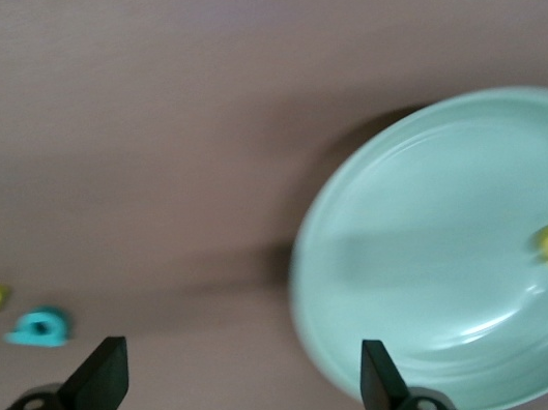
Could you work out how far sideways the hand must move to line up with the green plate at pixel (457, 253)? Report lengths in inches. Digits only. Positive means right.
+4.7
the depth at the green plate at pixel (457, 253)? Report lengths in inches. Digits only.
9.3
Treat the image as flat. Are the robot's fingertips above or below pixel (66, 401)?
above
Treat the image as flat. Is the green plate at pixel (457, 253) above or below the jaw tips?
above
